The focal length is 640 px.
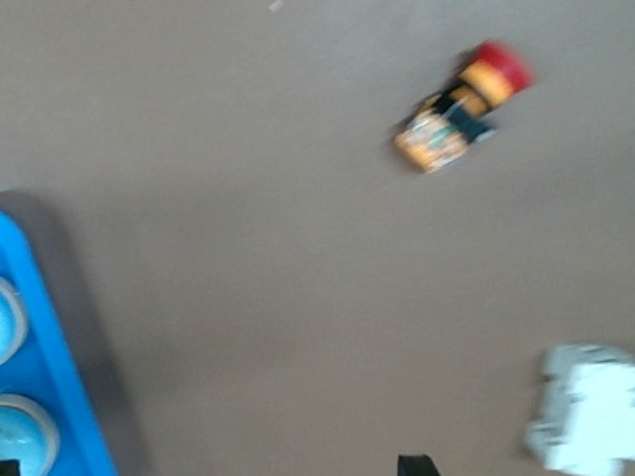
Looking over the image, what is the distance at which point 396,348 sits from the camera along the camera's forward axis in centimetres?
43.0

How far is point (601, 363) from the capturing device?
41.6 centimetres

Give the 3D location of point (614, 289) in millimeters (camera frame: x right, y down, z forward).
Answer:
(193, 33, 437)

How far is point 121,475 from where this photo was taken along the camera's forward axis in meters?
0.429

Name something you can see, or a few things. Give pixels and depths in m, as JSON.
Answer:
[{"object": "white circuit breaker", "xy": [602, 412], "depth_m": 0.416}]

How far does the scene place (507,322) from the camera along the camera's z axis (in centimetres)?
43.4

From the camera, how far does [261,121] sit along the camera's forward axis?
0.392 meters

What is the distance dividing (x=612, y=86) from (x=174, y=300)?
30.5 centimetres

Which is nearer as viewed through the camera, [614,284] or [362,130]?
[362,130]

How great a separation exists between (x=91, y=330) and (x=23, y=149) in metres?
0.124

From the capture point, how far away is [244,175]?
398mm

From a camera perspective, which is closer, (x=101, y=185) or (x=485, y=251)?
(x=101, y=185)

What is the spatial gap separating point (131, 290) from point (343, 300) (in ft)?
0.454

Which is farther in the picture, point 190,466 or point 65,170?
point 190,466

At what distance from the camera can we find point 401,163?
1.332 ft

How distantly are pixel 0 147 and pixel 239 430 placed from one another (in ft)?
0.795

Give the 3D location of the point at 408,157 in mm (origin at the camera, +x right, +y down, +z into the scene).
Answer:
(55, -50, 406)

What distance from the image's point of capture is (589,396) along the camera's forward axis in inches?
16.28
